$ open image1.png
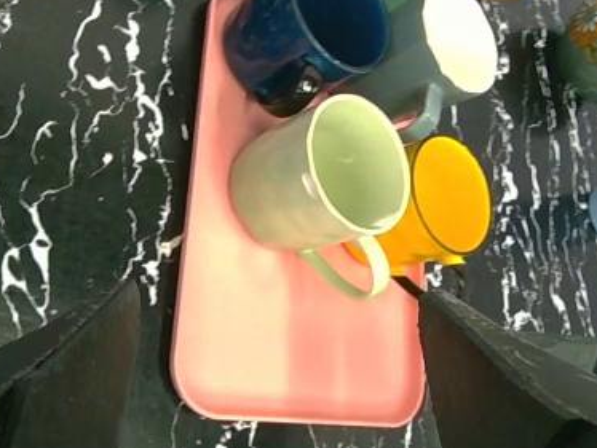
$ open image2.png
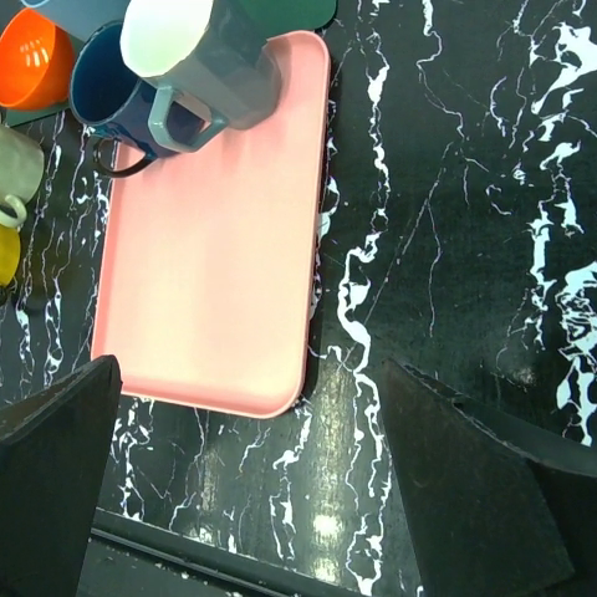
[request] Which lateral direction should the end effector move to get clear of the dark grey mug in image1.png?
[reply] left
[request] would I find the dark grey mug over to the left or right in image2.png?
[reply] left
